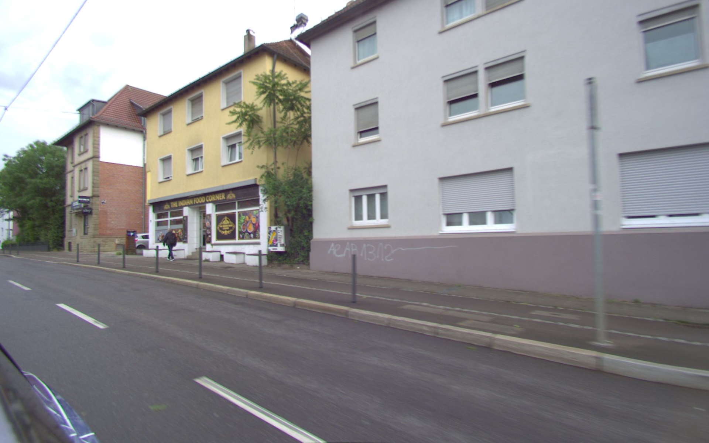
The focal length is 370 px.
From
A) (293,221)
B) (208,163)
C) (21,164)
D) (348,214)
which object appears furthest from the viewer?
(21,164)

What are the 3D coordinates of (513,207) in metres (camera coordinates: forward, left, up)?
(9.85, -4.41, 0.33)

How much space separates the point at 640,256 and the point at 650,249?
22cm

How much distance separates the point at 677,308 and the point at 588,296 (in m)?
1.54

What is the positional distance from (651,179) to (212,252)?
685 inches

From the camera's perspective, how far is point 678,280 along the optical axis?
24.7 ft

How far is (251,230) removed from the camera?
17.1 meters

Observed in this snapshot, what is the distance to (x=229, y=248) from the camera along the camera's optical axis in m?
17.9

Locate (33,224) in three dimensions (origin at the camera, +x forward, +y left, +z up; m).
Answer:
(44.50, 38.15, -0.48)

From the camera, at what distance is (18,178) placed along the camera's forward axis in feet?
122

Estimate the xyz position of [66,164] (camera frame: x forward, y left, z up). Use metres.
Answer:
(38.49, 29.54, 5.63)

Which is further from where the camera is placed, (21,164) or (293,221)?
(21,164)

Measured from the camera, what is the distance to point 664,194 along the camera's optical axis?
7.91m

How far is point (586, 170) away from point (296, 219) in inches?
414

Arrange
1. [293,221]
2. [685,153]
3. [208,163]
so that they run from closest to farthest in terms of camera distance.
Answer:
[685,153] → [293,221] → [208,163]

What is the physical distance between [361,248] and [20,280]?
11.2 meters

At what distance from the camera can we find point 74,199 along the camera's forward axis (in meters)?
33.9

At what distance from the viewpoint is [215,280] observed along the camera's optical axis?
10983 millimetres

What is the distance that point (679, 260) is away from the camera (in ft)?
24.9

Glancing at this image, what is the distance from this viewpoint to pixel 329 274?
43.7 feet

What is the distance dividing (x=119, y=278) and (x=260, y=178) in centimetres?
638

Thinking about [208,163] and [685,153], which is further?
[208,163]

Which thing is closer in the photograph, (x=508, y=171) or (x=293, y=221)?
(x=508, y=171)
